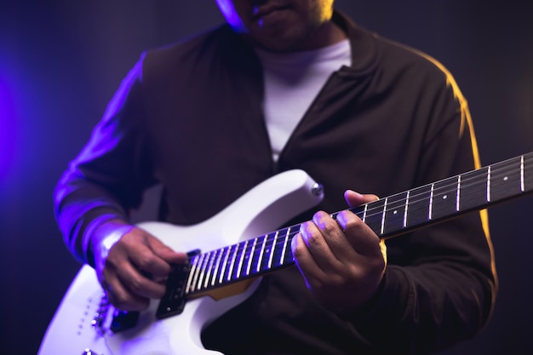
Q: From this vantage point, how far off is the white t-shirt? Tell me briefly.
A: It's about 1.22 meters away.
